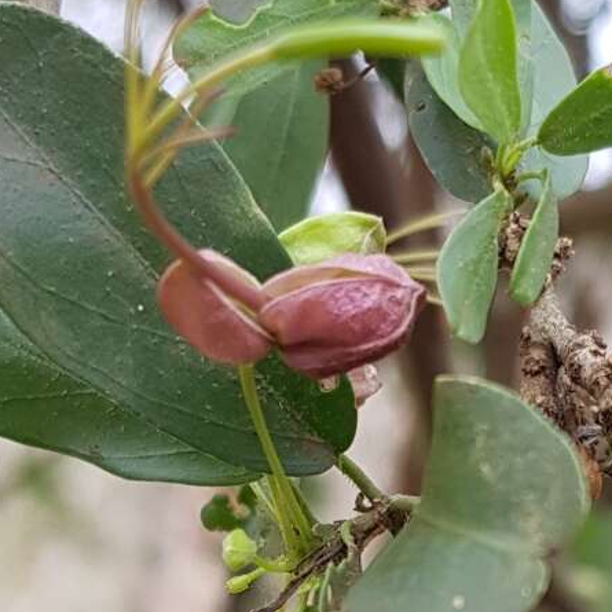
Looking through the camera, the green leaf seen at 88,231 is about 187 millimeters away.
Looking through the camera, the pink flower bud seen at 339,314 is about 179 millimeters away.
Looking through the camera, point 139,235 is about 187 millimeters away.
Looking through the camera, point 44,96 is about 184 millimeters away.
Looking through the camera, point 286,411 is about 196 millimeters away.
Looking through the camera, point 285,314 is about 178 millimeters away.
